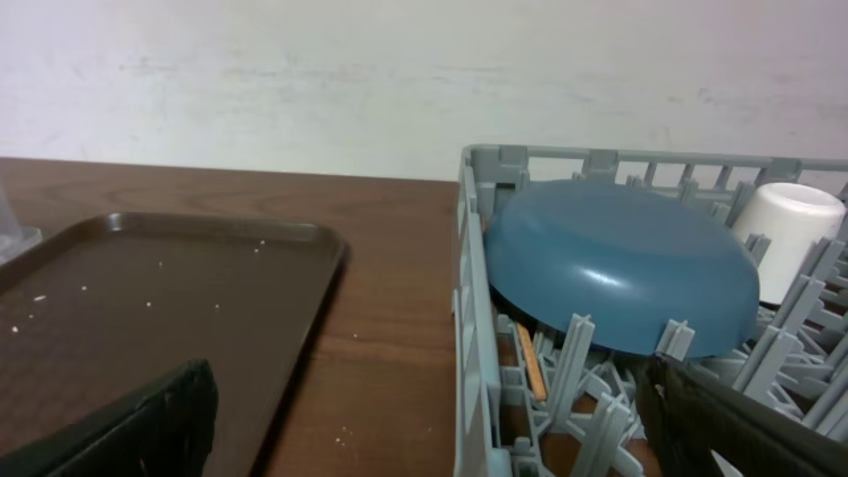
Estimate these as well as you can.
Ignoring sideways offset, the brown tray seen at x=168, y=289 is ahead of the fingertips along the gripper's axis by 25.7 centimetres.
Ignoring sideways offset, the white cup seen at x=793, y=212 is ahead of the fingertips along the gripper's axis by 23.5 centimetres.
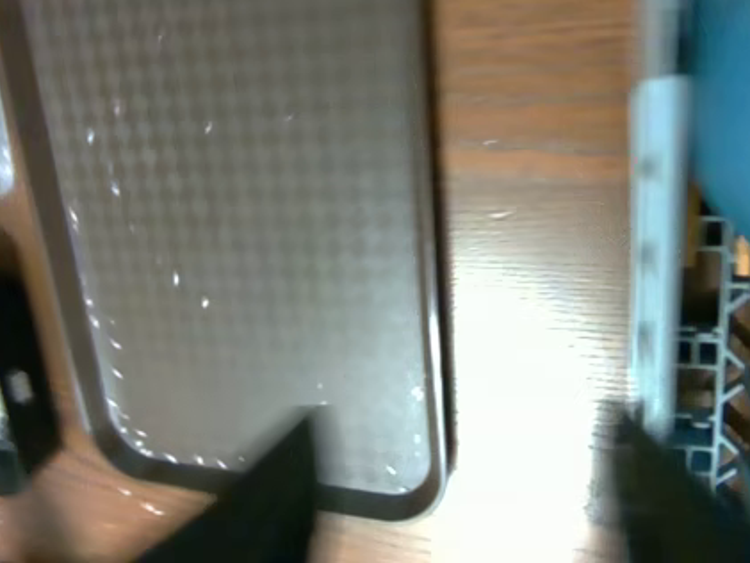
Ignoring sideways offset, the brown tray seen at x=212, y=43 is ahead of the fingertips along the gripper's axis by 30.1 centimetres.
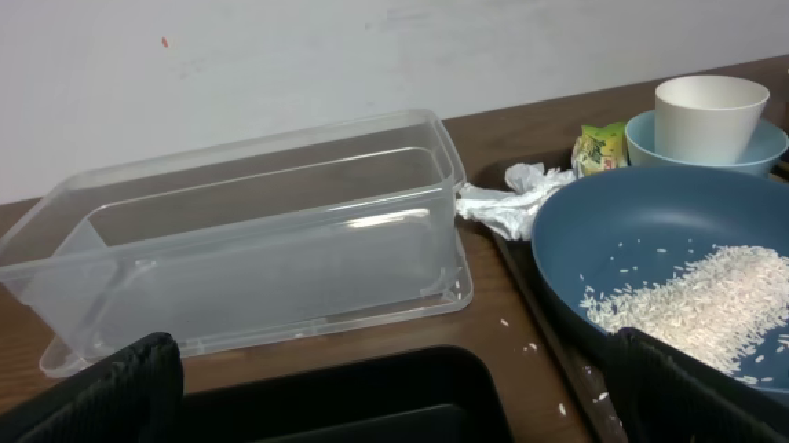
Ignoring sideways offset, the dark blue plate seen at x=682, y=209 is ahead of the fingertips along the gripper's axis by 23.2 centimetres.
